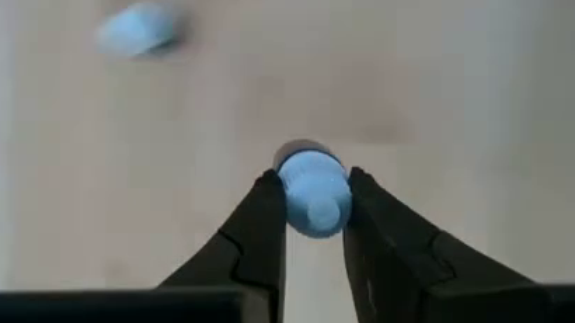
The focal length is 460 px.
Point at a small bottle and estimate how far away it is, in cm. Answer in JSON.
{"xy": [312, 193], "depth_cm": 9.2}
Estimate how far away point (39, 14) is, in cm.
21.8
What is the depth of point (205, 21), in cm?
20.7
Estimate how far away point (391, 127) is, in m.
0.20
